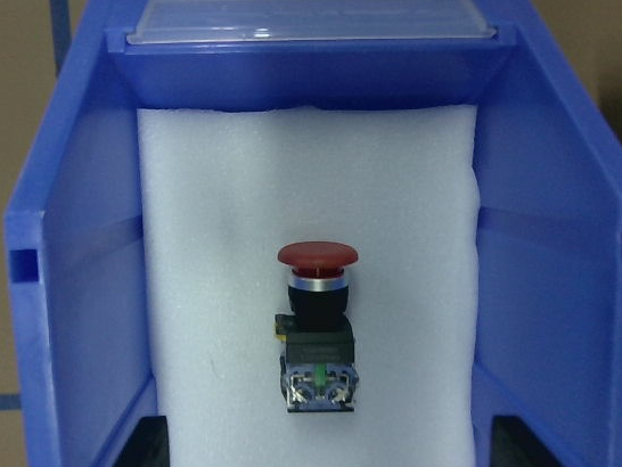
Estimate the distance from the camera to pixel <447, 133>. I need it in mm. Roughly is fine. Just the number. -> 270
Tell me how far into the scene pixel <460, 155> sits, measured from the camera. I need it in mm. Roughly is fine. Just the number. -> 272
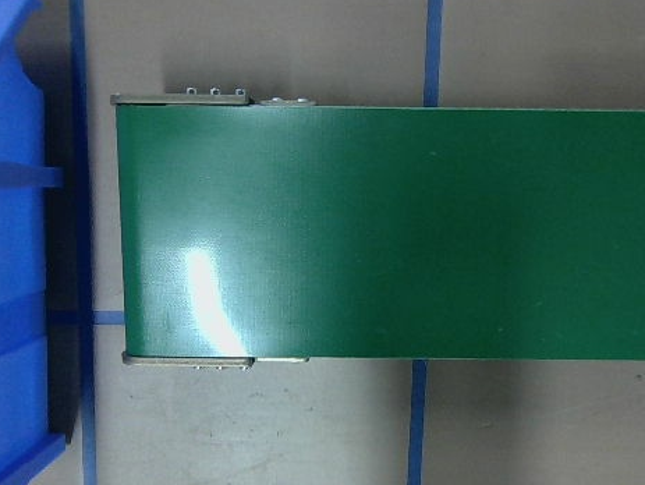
Estimate the distance from the camera to pixel <369, 330>. I need it in mm. Roughly is fine. Just the number. -> 388
Tell me how far into the scene pixel <174, 142> sits, measured from the camera. I need it in mm. Roughly is fine. Just the number. -> 386
